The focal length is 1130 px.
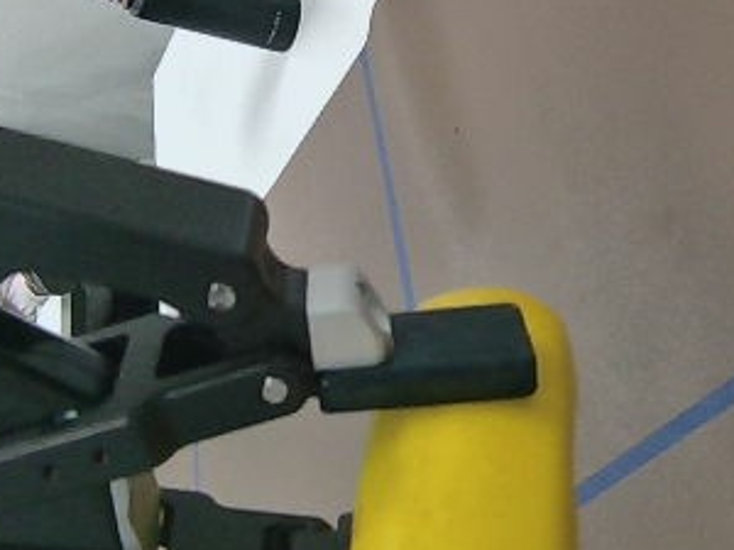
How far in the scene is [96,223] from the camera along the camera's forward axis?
169 millimetres

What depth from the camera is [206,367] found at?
0.613 feet

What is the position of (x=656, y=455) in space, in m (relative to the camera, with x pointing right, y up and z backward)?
(0.127, -0.079, -0.503)

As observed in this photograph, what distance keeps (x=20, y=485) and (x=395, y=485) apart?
0.203ft

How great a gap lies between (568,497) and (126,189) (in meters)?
0.086

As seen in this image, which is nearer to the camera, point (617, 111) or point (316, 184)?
point (617, 111)

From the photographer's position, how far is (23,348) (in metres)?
0.188

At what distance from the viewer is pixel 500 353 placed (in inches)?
7.43

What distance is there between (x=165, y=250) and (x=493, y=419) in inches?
2.39

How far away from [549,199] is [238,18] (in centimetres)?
72.5

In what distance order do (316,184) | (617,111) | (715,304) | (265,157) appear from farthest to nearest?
(265,157), (316,184), (617,111), (715,304)

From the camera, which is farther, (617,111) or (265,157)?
(265,157)

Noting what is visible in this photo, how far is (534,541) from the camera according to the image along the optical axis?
178mm

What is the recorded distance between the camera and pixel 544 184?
1.982 feet

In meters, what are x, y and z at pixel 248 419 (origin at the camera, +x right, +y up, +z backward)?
(-0.020, -0.024, -0.188)

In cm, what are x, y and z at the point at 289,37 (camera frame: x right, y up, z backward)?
(-8.8, 27.0, -126.8)

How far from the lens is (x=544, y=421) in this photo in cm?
18.9

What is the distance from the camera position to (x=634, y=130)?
0.542 m

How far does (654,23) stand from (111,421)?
0.423 m

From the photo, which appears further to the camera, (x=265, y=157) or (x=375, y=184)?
(x=265, y=157)

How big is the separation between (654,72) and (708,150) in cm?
5.8

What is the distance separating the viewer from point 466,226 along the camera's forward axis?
26.42 inches

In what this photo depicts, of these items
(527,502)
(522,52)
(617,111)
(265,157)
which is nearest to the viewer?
(527,502)
